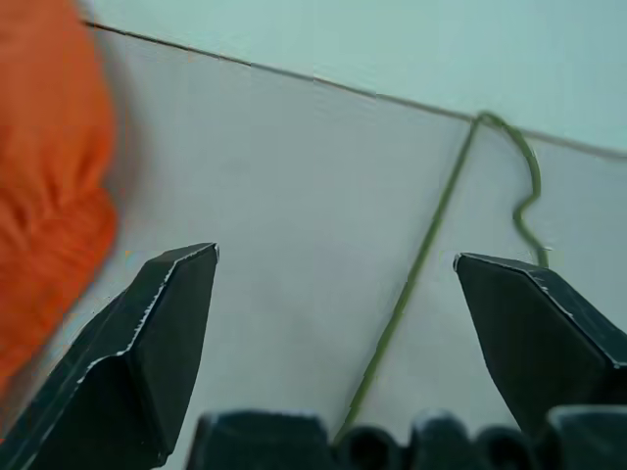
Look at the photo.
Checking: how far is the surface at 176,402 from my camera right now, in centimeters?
I'd say 7.1 centimeters.

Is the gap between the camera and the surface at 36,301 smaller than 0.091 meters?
No.

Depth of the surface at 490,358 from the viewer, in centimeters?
I'd estimate 8.6 centimeters.

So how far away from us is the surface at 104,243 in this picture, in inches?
The surface at 104,243 sits about 7.8 inches away.

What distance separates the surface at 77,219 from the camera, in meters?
Approximately 0.194 meters.

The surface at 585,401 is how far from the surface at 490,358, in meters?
Roughly 0.025 meters in a straight line.

